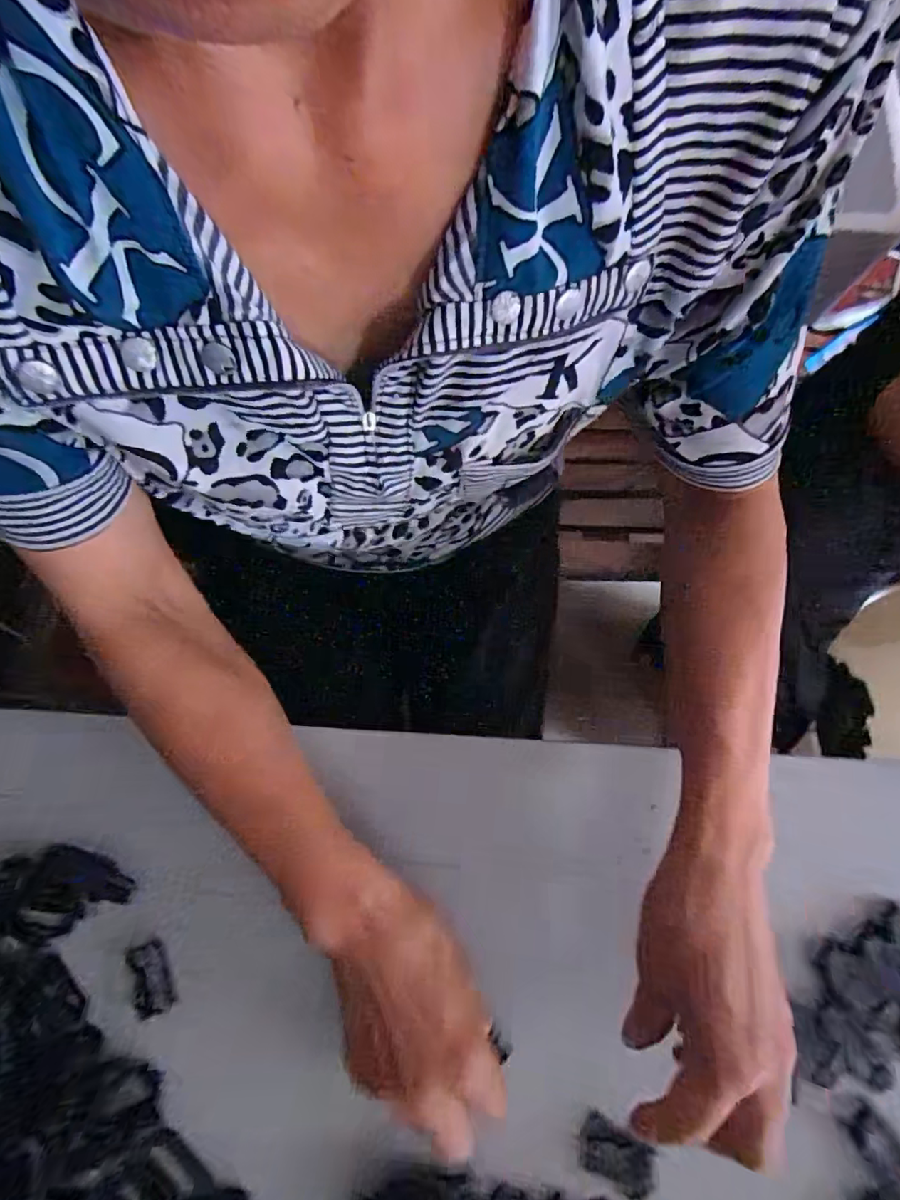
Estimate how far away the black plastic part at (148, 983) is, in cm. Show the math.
Edge pixels: (142, 941), (159, 1016)
Real size ≈ 4.5 cm
Size in the image = sqrt((159 - 142)^2 + (1016 - 941)^2) = 77 px
Focal length ≈ 540 px
Depth = focal length * real size / size in the image = 540 * 4.5 / 77 = 31.6 cm
